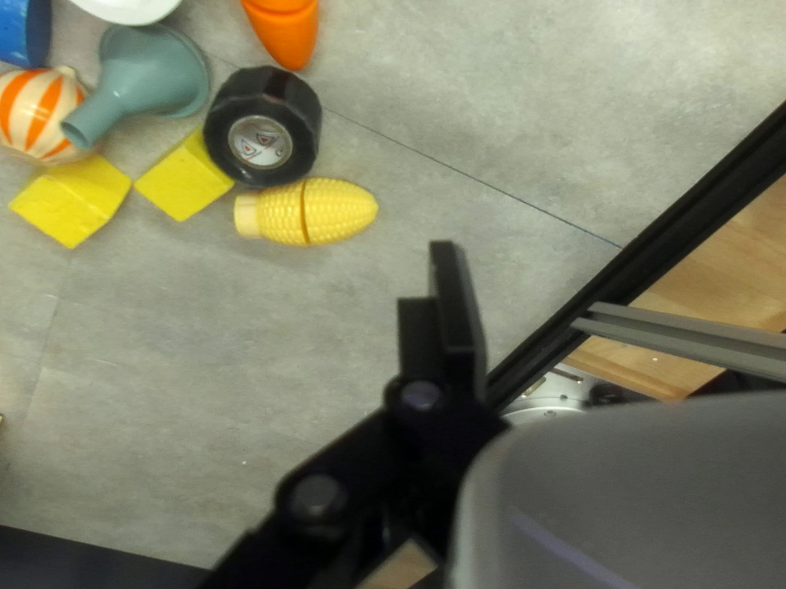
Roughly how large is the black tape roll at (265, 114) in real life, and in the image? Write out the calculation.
True span ≈ 6.2 cm
Edge pixels: (246, 183), (283, 70)
Span in the image = √((283 − 246)² + (183 − 70)²) = 119 px
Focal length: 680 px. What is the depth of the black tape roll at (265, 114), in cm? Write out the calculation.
Depth = focal length × true span / span in the image = 680 × 6.2 / 119 = 35.4 cm
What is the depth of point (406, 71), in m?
0.343
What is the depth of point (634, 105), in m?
0.352
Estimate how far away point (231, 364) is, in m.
0.520
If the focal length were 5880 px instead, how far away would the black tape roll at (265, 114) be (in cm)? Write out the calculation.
Depth = focal length × true span / span in the image = 5880 × 6.2 / 119 = 306.4 cm
